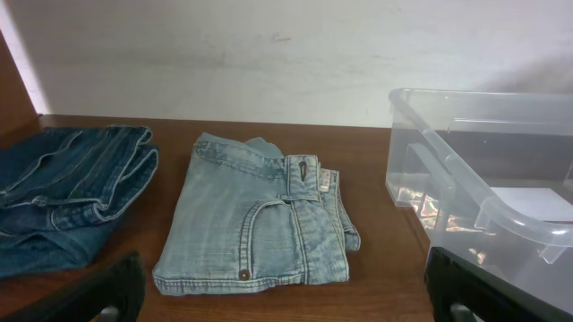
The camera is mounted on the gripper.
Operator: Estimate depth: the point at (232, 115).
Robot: 63.7 cm
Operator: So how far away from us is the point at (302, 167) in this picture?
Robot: 38.6 cm
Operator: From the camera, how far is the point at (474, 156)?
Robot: 43.5 cm
